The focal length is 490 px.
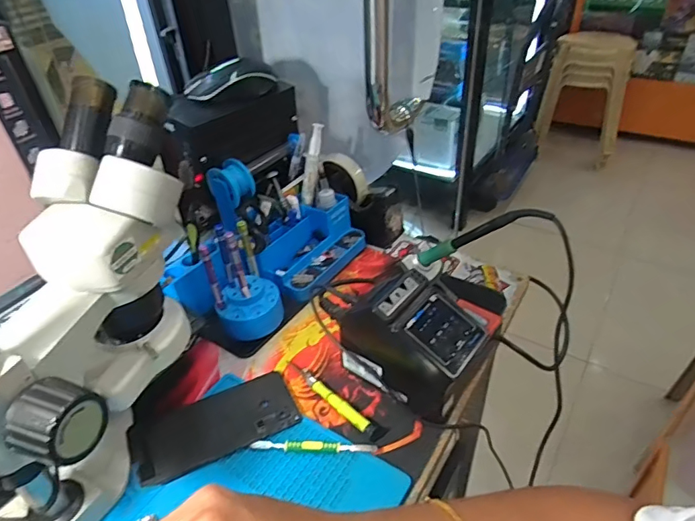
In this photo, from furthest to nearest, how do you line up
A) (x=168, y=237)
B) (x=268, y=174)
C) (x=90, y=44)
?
(x=90, y=44)
(x=268, y=174)
(x=168, y=237)

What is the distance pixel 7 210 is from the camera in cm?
42.5

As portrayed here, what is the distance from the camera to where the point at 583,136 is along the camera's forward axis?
2.19 meters

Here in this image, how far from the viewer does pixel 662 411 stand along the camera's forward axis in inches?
53.72

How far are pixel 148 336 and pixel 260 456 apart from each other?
6.02 inches

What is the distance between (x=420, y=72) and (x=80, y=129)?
1.396 feet

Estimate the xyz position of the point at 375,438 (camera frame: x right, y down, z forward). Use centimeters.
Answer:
(2.7, 17.2, 47.1)

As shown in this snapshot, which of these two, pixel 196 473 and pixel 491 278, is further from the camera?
pixel 491 278

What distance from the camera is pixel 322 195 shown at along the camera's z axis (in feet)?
2.21

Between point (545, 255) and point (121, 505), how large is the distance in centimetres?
165.7

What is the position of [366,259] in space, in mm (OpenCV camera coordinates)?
(27, -1, 685)

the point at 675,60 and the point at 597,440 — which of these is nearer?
the point at 597,440

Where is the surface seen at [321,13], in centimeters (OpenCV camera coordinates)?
(-3.6, -34.5, 68.1)

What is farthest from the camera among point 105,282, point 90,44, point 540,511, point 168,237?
point 90,44

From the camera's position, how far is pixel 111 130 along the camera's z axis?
37.7 centimetres

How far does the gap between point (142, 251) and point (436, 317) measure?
0.27 m

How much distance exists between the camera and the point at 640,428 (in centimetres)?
136.9

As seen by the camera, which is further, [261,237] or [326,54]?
[326,54]

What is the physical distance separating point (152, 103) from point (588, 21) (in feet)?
8.01

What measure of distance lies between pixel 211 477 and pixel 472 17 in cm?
152.5

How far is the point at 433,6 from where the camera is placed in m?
0.60

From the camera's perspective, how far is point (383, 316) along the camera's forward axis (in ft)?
1.46

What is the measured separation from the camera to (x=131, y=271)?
0.39 m
